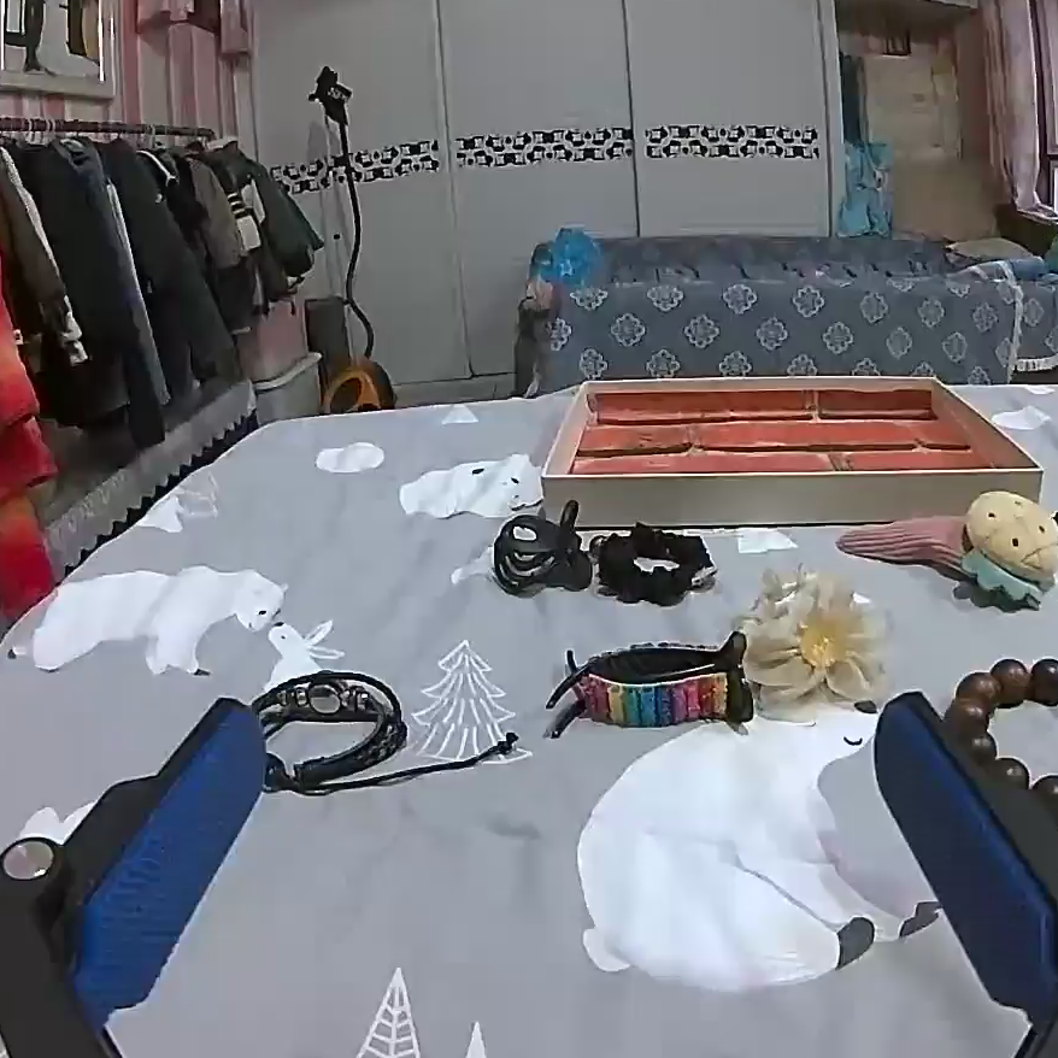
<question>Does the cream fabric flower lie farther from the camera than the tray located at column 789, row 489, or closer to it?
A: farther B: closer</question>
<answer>B</answer>
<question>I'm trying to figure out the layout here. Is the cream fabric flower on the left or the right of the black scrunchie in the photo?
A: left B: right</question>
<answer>B</answer>
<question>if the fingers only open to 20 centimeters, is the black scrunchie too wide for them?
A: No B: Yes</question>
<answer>A</answer>
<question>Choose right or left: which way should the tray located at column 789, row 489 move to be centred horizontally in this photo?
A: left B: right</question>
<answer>A</answer>
